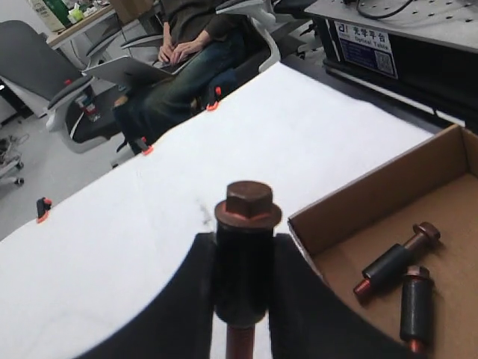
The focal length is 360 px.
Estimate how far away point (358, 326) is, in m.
0.072
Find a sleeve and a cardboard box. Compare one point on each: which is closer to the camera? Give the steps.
Sleeve: pixel (221, 24), depth ≈ 151.2 cm
Cardboard box: pixel (429, 183), depth ≈ 30.2 cm
Comparison: 30.2 < 151.2
Answer: cardboard box
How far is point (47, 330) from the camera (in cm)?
39.4
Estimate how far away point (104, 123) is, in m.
1.738
